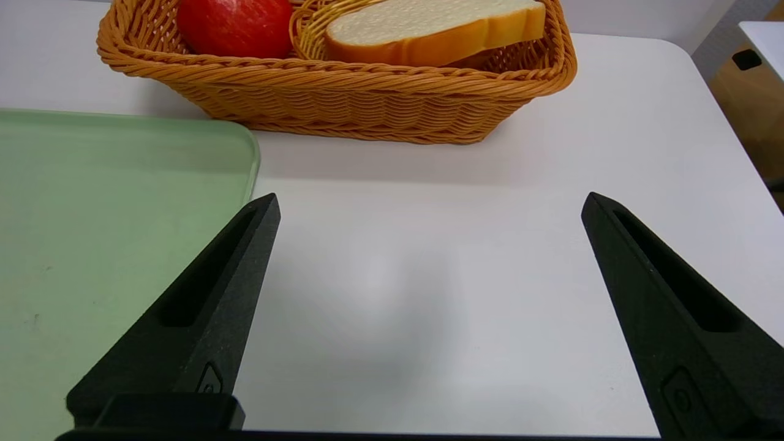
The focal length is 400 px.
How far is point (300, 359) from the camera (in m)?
0.228
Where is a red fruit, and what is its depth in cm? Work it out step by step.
Position in the image: (235, 24)
Edges: (177, 29), (288, 29)
Size in pixels = 288 − 177 = 111 px
Physical size ≈ 7.5 cm
Distance from the camera = focal length × physical size ÷ size in pixels = 400 × 7.5 ÷ 111 = 27.0 cm
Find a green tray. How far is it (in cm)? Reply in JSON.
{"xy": [92, 214], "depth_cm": 26.9}
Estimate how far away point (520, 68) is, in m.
0.293
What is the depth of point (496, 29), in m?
0.254
